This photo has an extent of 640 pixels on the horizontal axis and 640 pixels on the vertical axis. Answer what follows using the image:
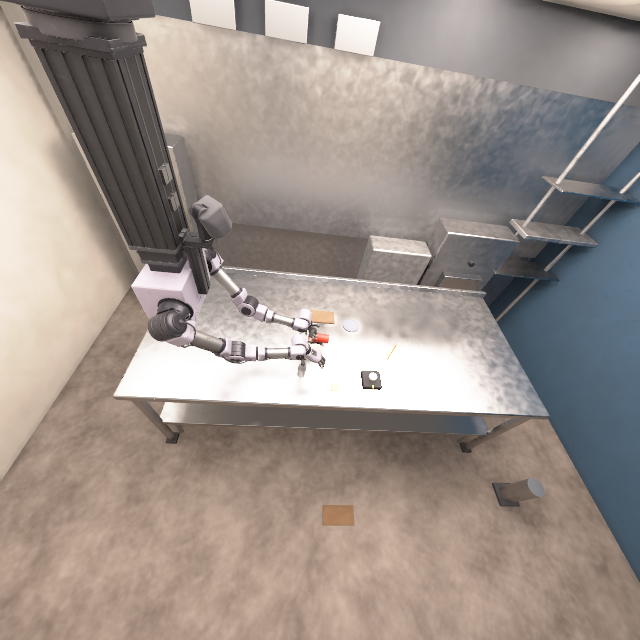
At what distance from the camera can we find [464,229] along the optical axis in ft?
7.839

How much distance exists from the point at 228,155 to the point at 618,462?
3926 millimetres

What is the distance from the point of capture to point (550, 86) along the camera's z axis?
183.3 cm

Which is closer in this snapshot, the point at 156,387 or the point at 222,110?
the point at 156,387

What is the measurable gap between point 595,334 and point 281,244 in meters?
3.009

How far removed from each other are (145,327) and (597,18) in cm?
409.7

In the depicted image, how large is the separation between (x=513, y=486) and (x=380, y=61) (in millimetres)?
3156

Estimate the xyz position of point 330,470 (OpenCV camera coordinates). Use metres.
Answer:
(0.083, 1.196, 2.122)

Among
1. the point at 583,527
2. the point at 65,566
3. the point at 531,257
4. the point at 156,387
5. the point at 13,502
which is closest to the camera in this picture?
the point at 156,387

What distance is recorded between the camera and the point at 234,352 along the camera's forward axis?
1208 millimetres

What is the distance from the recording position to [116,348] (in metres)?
2.552

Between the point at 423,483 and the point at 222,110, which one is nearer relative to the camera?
the point at 222,110

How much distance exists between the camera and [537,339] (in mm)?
2868

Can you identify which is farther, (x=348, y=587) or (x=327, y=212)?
(x=327, y=212)

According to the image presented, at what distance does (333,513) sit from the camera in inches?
76.13

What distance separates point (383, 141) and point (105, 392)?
307.5 cm

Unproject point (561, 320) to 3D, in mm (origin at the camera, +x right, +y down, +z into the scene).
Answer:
(2378, 5, 2629)

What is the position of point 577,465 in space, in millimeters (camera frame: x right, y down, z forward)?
(2298, 1299, 2384)

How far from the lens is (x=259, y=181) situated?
2.295 m

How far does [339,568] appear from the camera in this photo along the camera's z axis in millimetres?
1756

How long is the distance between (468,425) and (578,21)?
8.919 feet

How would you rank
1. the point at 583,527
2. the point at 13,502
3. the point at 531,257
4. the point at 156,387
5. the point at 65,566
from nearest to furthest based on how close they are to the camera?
the point at 156,387, the point at 65,566, the point at 13,502, the point at 583,527, the point at 531,257

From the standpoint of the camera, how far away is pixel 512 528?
2.033m
